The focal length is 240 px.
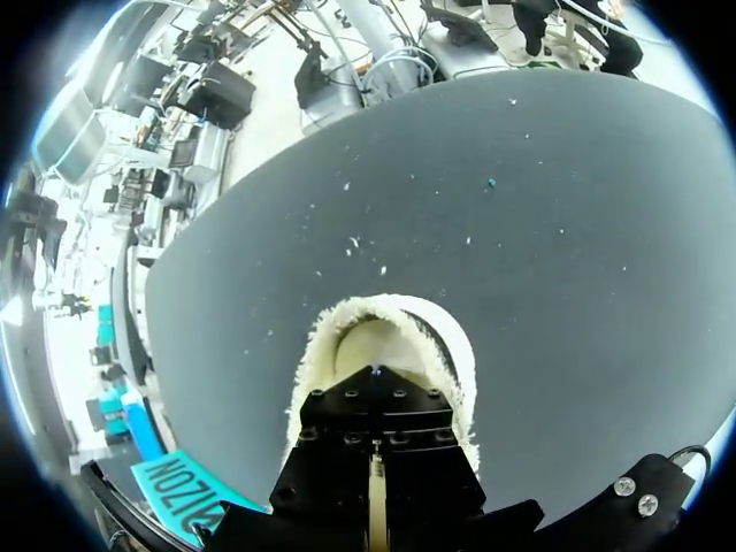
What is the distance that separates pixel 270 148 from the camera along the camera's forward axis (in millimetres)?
1221

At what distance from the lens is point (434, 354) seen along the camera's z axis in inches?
3.06

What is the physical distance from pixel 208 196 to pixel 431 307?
186.2 centimetres

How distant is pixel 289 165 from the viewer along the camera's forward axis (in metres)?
0.171

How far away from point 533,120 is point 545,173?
3.9 centimetres

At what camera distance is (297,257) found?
6.36 inches

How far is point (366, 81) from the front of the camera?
60.3 centimetres

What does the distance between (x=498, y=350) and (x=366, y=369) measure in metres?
0.068

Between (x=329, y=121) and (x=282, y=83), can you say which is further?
(x=282, y=83)

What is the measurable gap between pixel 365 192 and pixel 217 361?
218 millimetres

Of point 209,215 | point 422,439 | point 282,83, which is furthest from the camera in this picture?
point 282,83

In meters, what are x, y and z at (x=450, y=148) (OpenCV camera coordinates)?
(0.044, -0.078, 0.122)

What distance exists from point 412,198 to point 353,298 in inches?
2.64

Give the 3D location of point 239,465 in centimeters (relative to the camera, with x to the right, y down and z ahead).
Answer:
(-16.8, 22.8, 20.3)

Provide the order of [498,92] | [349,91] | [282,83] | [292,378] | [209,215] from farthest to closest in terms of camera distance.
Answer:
1. [282,83]
2. [349,91]
3. [209,215]
4. [292,378]
5. [498,92]

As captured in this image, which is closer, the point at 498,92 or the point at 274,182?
the point at 498,92

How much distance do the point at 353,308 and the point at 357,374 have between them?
0.031m

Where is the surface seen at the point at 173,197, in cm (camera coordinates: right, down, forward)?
(-165.0, -69.7, 139.0)

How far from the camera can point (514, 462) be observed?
9.9cm

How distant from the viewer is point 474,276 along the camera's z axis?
4.59 inches

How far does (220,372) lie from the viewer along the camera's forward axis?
20.4cm

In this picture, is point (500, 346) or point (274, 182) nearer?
point (500, 346)

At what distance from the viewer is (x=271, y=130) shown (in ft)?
4.073
